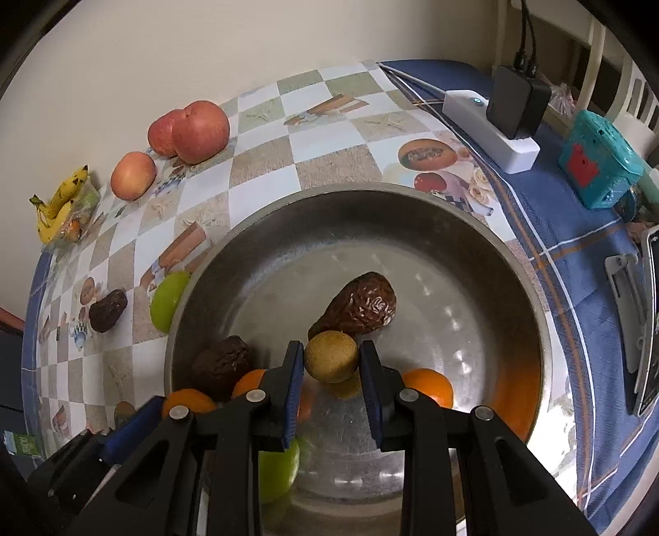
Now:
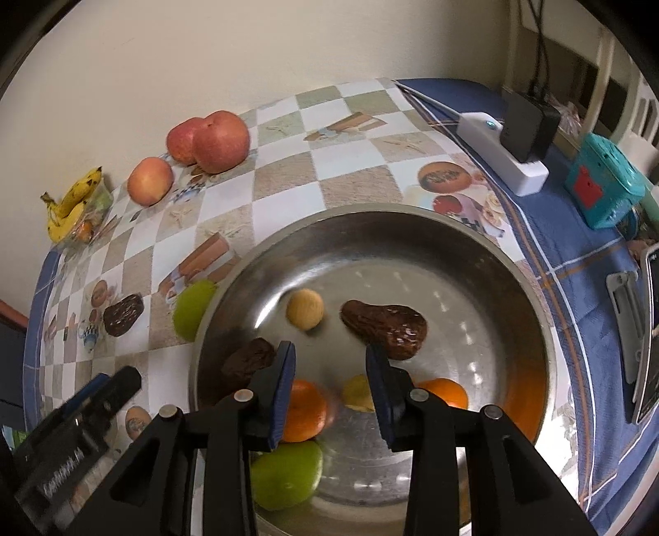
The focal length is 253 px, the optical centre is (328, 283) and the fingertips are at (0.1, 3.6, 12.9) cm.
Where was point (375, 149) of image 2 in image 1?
[355, 129]
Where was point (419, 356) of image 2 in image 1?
[398, 341]
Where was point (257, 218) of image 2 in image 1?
[233, 205]
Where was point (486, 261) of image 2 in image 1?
[472, 241]
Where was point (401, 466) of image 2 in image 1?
[383, 462]
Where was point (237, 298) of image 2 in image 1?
[211, 288]
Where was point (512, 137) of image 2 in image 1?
[500, 112]
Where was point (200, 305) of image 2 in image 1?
[174, 297]
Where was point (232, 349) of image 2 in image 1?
[206, 340]
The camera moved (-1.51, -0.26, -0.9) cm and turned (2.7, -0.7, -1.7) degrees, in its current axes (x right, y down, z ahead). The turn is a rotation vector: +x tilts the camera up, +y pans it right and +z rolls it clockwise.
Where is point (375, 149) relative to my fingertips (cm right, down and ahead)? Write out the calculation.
In image 1: (355, 129)
Lens distortion: too large to triangulate
Depth ≈ 22.6 cm
Right of the camera ≈ 4.7 cm
Down from the camera ≈ -13.4 cm
From the fingertips = (right, down, depth) - fingertips = (4.7, -13.4, 22.6) - (0.1, 3.6, 12.9) = (4.6, -17.0, 9.7) cm
Between the fingers? no
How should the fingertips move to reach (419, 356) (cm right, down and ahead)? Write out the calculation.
In image 1: (398, 341)
Lens distortion: too large to triangulate
Depth ≈ 15.4 cm
Right of the camera ≈ 6.0 cm
Down from the camera ≈ 4.8 cm
From the fingertips = (right, down, depth) - fingertips = (6.0, 4.8, 15.4) - (0.1, 3.6, 12.9) = (5.9, 1.2, 2.5) cm
Between the fingers? no
